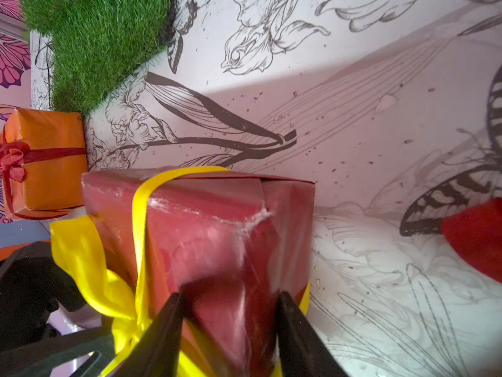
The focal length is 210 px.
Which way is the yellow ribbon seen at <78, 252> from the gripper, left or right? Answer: For the yellow ribbon seen at <78, 252>, it's left.
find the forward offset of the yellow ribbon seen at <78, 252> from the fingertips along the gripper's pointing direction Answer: Something like 0.025 metres.
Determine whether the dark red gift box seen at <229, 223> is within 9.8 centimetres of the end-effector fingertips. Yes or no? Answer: yes
